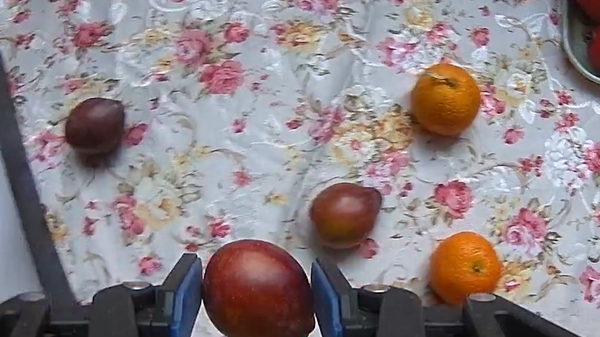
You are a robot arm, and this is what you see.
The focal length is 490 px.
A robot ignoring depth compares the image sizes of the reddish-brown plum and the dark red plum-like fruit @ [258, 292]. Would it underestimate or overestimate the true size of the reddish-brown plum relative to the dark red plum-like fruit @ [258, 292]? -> underestimate
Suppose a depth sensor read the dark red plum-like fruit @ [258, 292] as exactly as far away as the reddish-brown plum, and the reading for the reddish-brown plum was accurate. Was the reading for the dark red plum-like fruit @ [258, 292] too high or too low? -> too high
